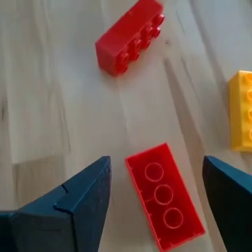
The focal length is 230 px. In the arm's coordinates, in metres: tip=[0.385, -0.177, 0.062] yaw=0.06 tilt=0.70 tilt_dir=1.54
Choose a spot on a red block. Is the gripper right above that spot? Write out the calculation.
Red block: at (165, 197)
Going straight down, the gripper lands at: (147, 177)
Gap right in the picture ≈ 0.012 m
Gap up in the picture ≈ -0.014 m
Picture right, in the arm's axes = (cos(yaw), sin(yaw)) = (cos(0.06), sin(0.06)) = (0.998, 0.060)
Picture up, in the arm's axes = (-sin(yaw), cos(yaw)) = (-0.060, 0.998)
Move = gap right * picture right + gap up * picture up = 0.012 * (0.998, 0.060) + (-0.014) * (-0.060, 0.998) = (0.013, -0.013) m
New position = tip + move = (0.385, -0.177) + (0.013, -0.013) = (0.398, -0.190) m
Distance to move = sqrt(0.013^2 + (-0.013)^2) = 0.018 m
Lined up (within 0.02 m)? 0.018 < 0.02, so yes
